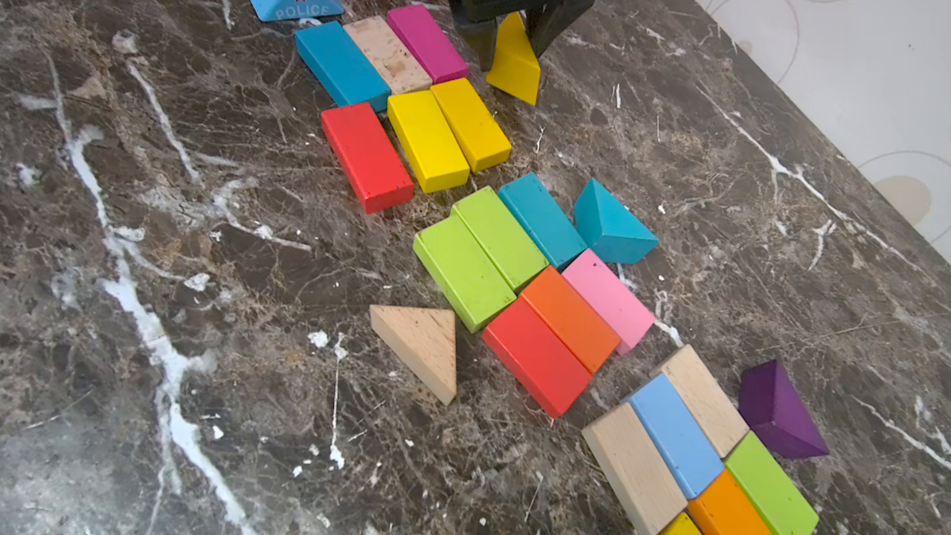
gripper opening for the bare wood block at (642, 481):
1.3 in
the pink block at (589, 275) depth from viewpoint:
10.1 in
